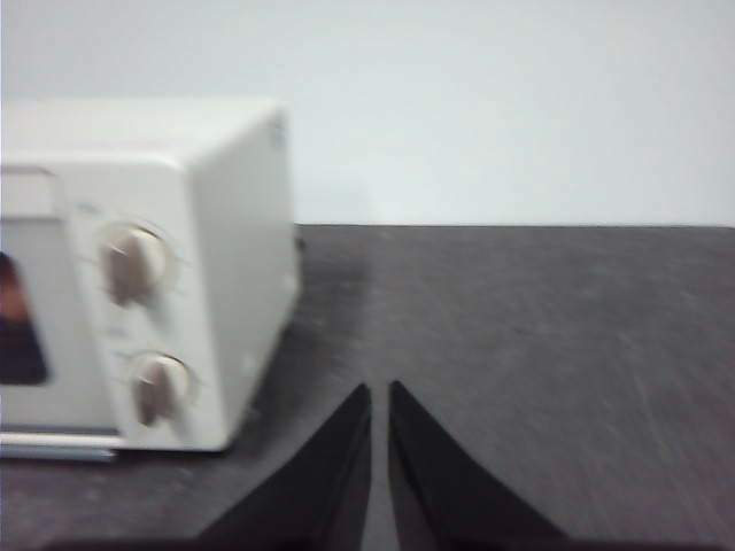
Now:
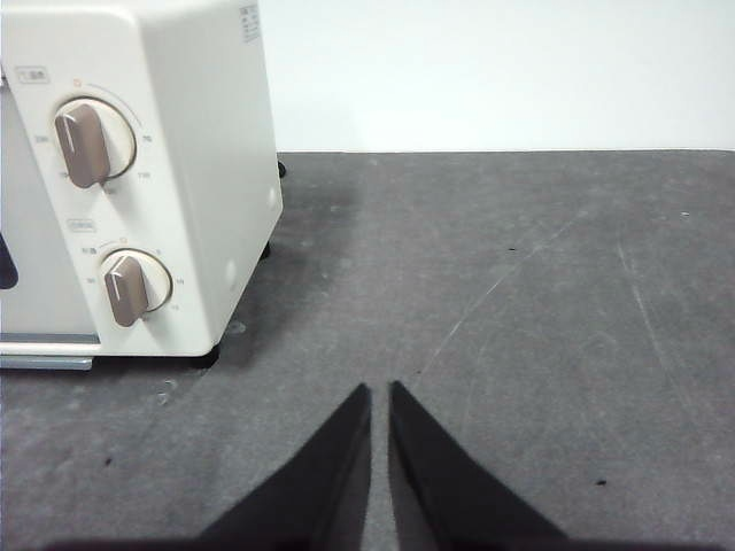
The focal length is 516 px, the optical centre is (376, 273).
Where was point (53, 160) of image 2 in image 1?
[93, 278]
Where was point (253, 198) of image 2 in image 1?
[270, 289]
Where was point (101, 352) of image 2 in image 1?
[121, 446]
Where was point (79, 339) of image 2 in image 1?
[102, 432]
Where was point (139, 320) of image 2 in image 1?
[160, 418]
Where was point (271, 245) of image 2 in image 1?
[285, 325]
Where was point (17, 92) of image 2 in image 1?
[70, 222]
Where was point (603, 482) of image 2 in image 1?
out of view
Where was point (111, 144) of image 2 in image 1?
[149, 265]
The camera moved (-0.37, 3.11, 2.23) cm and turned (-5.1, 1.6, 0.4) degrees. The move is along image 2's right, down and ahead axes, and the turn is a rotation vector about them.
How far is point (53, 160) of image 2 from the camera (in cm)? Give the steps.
Same point in image 1: (93, 278)
Lens distortion: small
Corrected for the turn = (93, 278) rotated by (5.1, -1.6, -0.4) degrees = (73, 234)
Parallax in y = 234 - 160 = 74 px
Pixels from centre = 234 - 273 = -39 px
Depth = (focal length * move down - pixels from centre * move ahead) / parallax = (516 * 3.11 - (-39) * 2.23) / 74 = (1604.76 - (-86.97)) / 74 = 1691.73 / 74 = 22.9 cm
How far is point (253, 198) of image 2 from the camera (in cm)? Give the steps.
Same point in image 1: (270, 289)
Lens distortion: small
Corrected for the turn = (270, 289) rotated by (5.1, -1.6, -0.4) degrees = (255, 244)
Parallax in y = 244 - 198 = 46 px
Pixels from centre = 244 - 273 = -29 px
Depth = (focal length * move down - pixels from centre * move ahead) / parallax = (516 * 3.11 - (-29) * 2.23) / 46 = (1604.76 - (-64.67)) / 46 = 1669.43 / 46 = 36.3 cm
